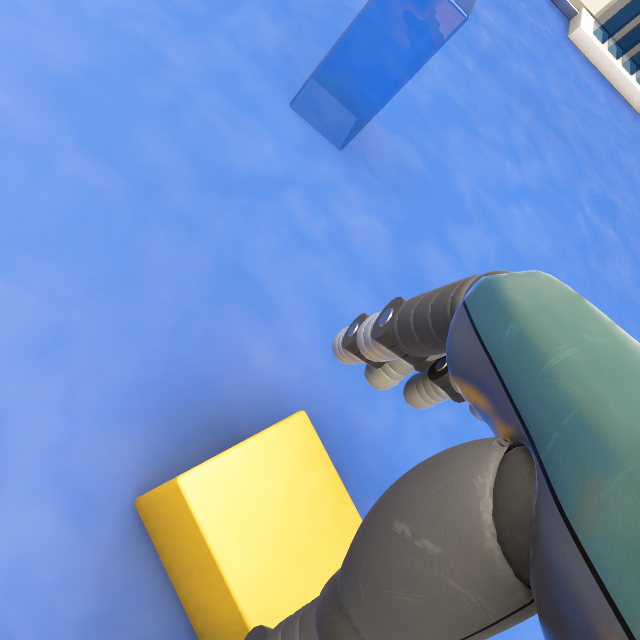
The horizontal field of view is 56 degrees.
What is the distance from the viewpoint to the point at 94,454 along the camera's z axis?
22.8 cm

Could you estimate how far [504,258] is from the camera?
45.0 centimetres

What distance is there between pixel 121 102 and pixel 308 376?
16.7 centimetres

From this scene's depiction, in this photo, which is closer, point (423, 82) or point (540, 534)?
point (540, 534)

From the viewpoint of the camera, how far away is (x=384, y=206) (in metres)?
0.392

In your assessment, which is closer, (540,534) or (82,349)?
(540,534)

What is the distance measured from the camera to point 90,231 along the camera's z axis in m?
0.265

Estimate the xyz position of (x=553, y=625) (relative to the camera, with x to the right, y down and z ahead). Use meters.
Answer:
(0.031, 0.040, 0.079)

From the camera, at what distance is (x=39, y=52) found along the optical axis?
28.8cm

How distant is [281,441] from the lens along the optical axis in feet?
0.733

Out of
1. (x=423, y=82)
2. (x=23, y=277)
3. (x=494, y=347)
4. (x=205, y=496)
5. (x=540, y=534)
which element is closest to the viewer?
(x=540, y=534)

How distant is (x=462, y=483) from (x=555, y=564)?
20 millimetres

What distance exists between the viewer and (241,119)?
0.349m

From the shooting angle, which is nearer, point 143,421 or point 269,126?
point 143,421

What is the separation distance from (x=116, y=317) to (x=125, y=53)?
0.155 meters

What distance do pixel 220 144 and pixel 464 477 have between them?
27.6 centimetres

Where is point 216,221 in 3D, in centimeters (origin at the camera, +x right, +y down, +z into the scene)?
(-5.3, -5.0, 30.7)

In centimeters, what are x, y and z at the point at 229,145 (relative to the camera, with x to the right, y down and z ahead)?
(-5.0, -9.7, 33.5)

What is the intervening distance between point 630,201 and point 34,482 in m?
0.635

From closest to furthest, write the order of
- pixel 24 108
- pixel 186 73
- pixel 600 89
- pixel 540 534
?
1. pixel 540 534
2. pixel 24 108
3. pixel 186 73
4. pixel 600 89

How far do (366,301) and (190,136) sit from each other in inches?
5.21

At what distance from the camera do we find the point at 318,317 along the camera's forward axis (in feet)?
1.051

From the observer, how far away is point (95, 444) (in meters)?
0.229
